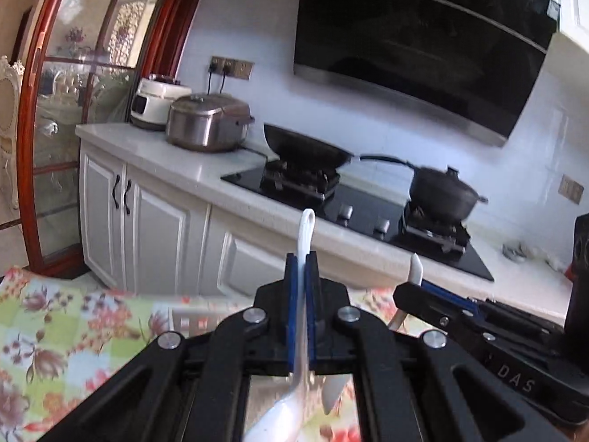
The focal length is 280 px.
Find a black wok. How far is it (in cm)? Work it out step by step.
Location: (303, 150)
Opposite edges: (265, 139), (343, 164)
Apparent size = √((343 - 265)² + (164 - 139)²) = 82 px
True size ≈ 25.0 cm
Distance from the camera = focal length · true size / apparent size = 280 · 25.0 / 82 = 85.4 cm
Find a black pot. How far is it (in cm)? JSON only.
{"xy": [444, 197], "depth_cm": 70.3}
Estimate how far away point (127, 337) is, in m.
0.28
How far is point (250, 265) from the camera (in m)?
0.70
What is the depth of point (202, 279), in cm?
77.2
